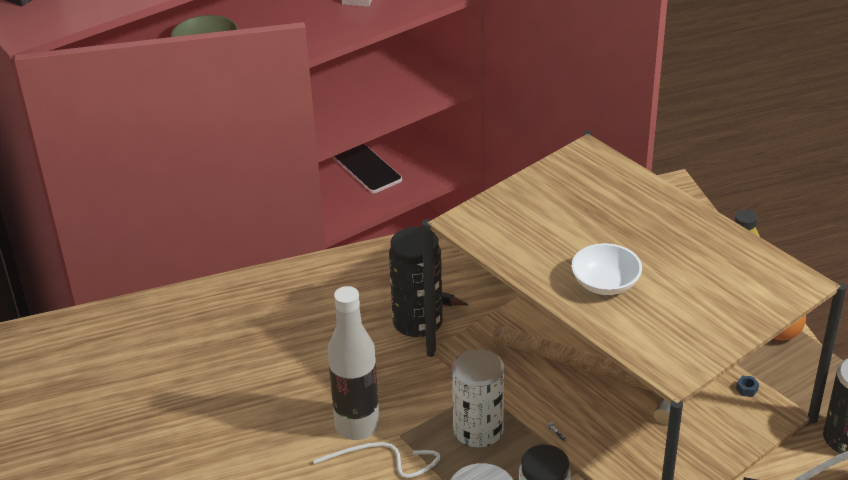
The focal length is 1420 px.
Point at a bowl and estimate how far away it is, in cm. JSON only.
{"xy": [606, 268], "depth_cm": 175.7}
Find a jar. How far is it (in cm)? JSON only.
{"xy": [412, 282], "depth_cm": 194.6}
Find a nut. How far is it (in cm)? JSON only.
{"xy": [747, 382], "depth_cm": 191.5}
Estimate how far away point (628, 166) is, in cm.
192.3
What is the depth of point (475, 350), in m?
1.820
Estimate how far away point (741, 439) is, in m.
1.844
